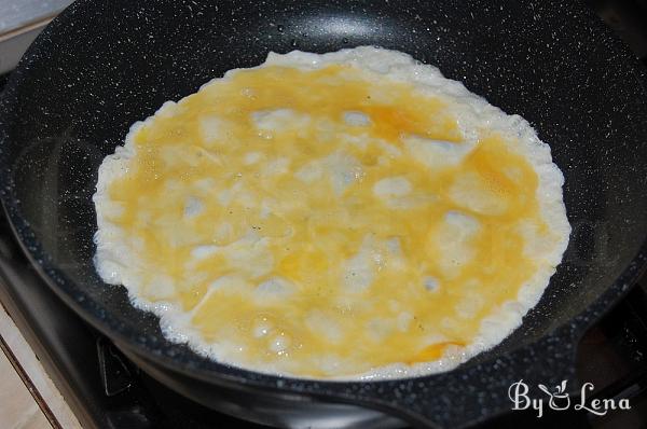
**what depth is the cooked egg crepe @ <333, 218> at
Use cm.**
53.9 cm, roughly.

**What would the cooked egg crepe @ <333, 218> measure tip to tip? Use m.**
Around 0.205 m, longest side.

